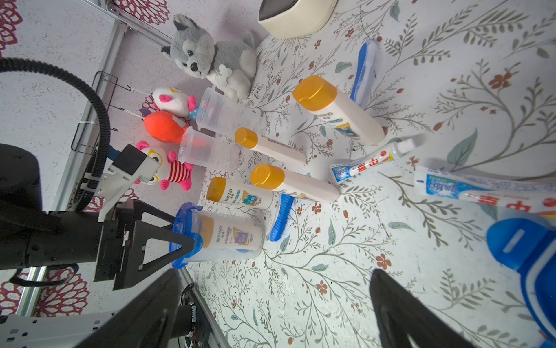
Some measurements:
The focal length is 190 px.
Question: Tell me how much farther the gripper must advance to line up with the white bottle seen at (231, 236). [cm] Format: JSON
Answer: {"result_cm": 18.3}

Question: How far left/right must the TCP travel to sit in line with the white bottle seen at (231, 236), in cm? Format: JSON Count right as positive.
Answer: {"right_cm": -7.6}

